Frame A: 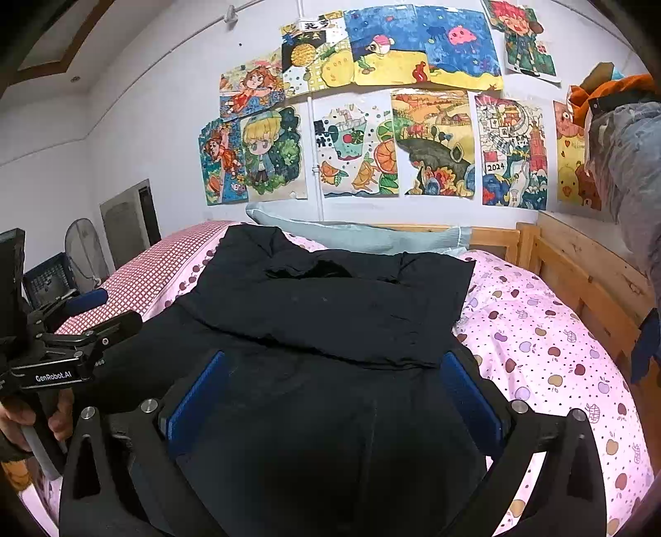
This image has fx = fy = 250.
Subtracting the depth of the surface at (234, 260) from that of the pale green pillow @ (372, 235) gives 10.2 inches.
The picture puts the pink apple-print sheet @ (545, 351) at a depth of 9.0 inches.
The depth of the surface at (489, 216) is 28.0 inches.
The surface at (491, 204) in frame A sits 27.3 inches from the camera.
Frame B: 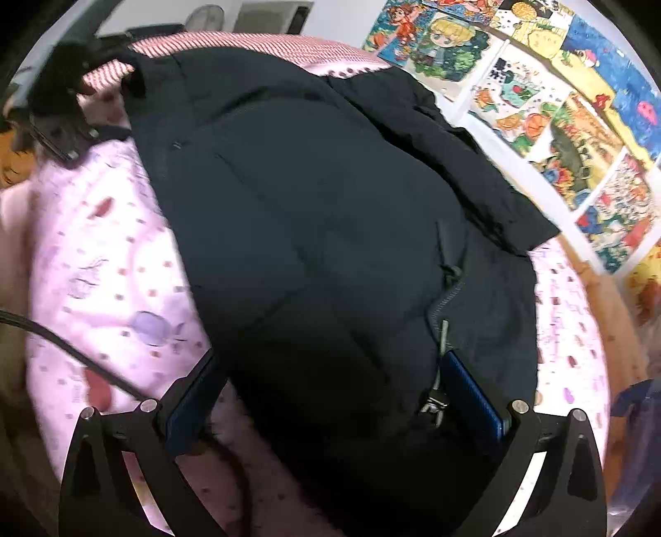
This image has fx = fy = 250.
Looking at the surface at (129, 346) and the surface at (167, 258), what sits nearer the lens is the surface at (129, 346).
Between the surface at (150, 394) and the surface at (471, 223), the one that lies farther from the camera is the surface at (471, 223).
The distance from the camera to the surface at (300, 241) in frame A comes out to 25.0 inches.
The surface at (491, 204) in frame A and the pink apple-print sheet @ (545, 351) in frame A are 24.5 inches apart.
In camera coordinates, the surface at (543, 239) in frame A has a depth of 22.2 inches.
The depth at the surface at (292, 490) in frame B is 3.3 inches.
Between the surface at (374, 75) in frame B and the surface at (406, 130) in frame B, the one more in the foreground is the surface at (406, 130) in frame B.
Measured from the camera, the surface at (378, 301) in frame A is 13.6 inches away.
